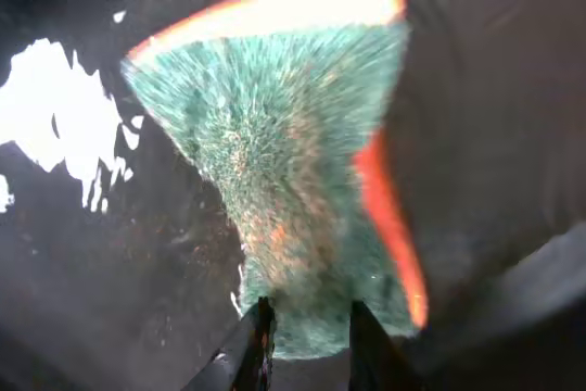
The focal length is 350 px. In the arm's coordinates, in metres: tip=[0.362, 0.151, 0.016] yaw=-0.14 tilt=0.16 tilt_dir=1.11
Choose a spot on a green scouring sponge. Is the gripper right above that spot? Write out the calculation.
Green scouring sponge: at (278, 186)
Going straight down, the gripper lands at: (305, 291)
Gap right in the picture ≈ -0.008 m
Gap up in the picture ≈ 0.033 m
Picture right, in the arm's axes = (cos(yaw), sin(yaw)) = (cos(-0.14), sin(-0.14)) = (0.990, -0.140)
Picture up, in the arm's axes = (-sin(yaw), cos(yaw)) = (0.140, 0.990)
Move = gap right × picture right + gap up × picture up = -0.008 × (0.990, -0.140) + 0.033 × (0.140, 0.990) = (-0.003, 0.034) m
Target = tip + move = (0.362, 0.151) + (-0.003, 0.034) = (0.359, 0.185) m
Length of the move = √((-0.003)² + 0.034²) = 0.034 m
Lined up (within 0.02 m)? 0.034 ≥ 0.02, so no
